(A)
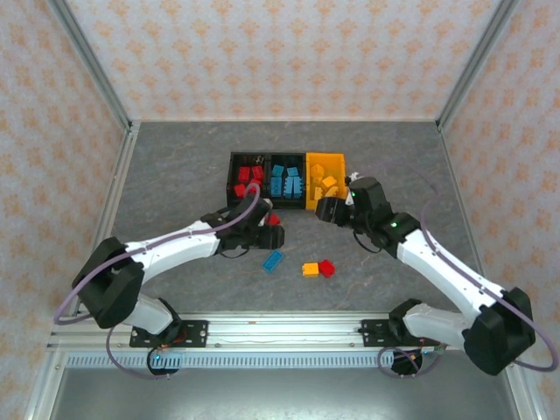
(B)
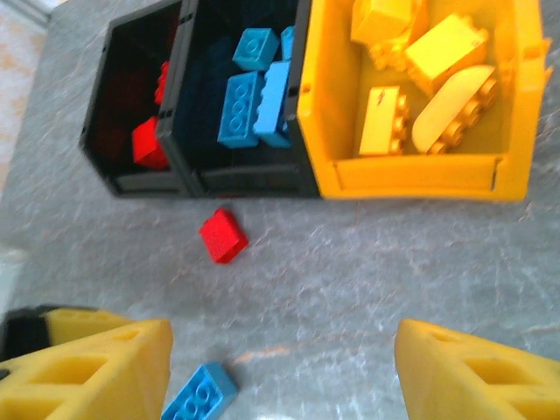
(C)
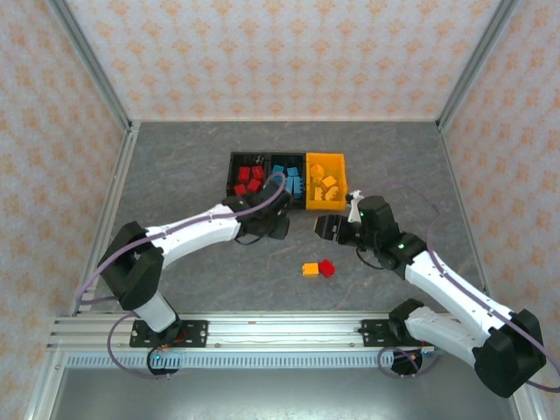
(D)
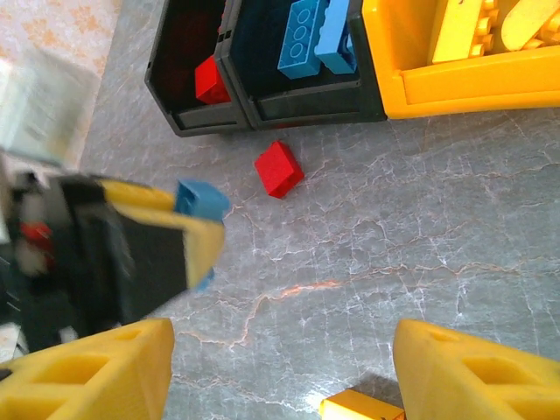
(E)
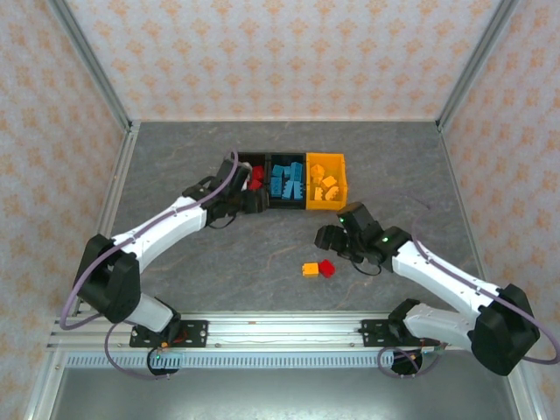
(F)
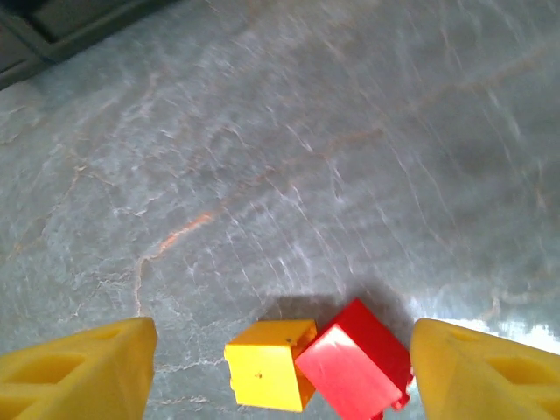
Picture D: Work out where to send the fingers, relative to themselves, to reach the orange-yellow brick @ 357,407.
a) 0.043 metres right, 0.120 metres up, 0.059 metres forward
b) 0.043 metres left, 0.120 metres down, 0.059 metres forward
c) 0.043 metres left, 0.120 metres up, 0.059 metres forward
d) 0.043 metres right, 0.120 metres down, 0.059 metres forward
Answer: d) 0.043 metres right, 0.120 metres down, 0.059 metres forward
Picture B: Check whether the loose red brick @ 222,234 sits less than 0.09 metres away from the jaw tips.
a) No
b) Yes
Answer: a) No
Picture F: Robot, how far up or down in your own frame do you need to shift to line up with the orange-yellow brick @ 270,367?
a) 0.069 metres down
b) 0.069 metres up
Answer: a) 0.069 metres down
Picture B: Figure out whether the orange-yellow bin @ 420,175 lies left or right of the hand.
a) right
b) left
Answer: a) right
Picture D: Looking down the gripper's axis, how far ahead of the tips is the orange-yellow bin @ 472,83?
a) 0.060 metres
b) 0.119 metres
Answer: b) 0.119 metres
